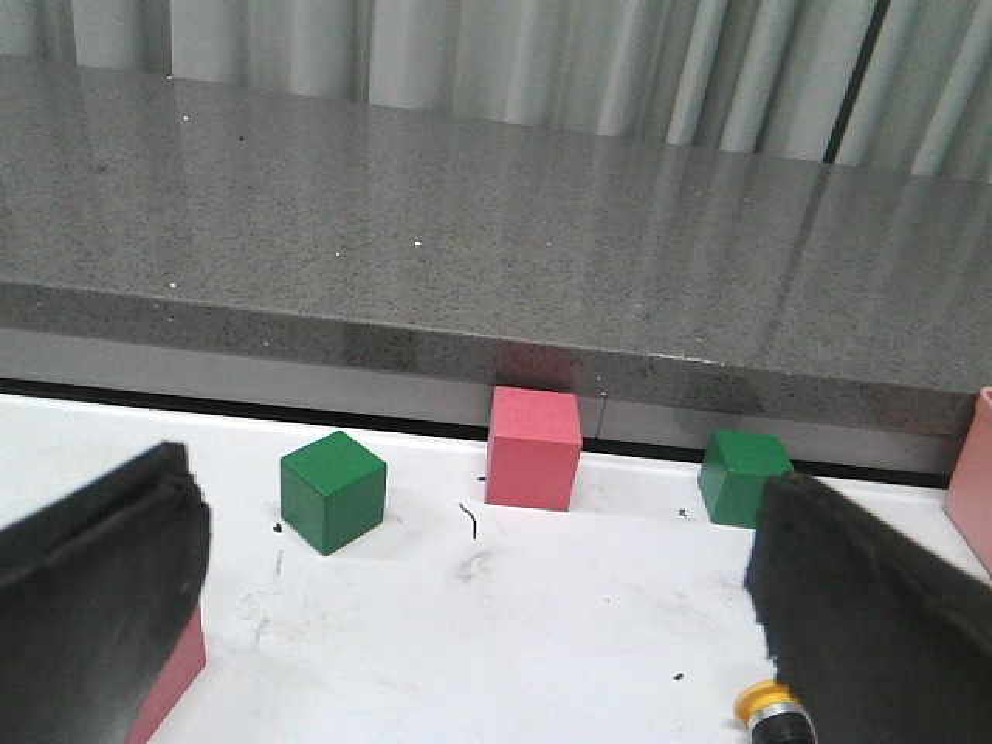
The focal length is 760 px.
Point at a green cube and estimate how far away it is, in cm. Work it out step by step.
Pixel: (332, 481)
Opposite edges: (284, 517), (382, 460)
Size in the image = √((382 − 284)² + (517 − 460)²) = 113 px
Physical size ≈ 7.3 cm
Depth = focal length × physical size / size in the image = 760 × 7.3 / 113 = 49.1 cm
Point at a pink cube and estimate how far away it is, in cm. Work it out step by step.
Pixel: (535, 433)
Opposite edges: (529, 506), (540, 391)
Size in the image = √((540 − 529)² + (506 − 391)²) = 116 px
Physical size ≈ 8.0 cm
Depth = focal length × physical size / size in the image = 760 × 8.0 / 116 = 52.4 cm
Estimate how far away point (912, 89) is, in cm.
111.1
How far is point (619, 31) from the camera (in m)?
1.052
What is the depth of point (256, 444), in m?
0.555
